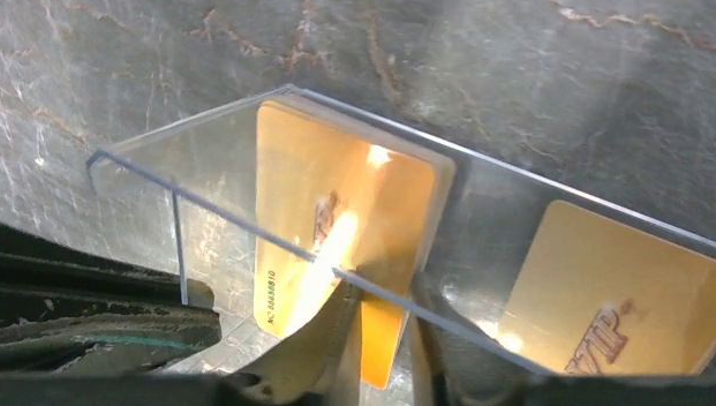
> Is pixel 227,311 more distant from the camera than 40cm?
No.
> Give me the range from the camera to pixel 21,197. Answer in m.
0.263m.
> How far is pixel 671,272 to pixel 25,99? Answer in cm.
24.9cm.
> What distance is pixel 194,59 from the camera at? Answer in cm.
16.4cm.
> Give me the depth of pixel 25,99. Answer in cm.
22.2cm.
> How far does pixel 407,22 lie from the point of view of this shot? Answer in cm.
12.4cm.
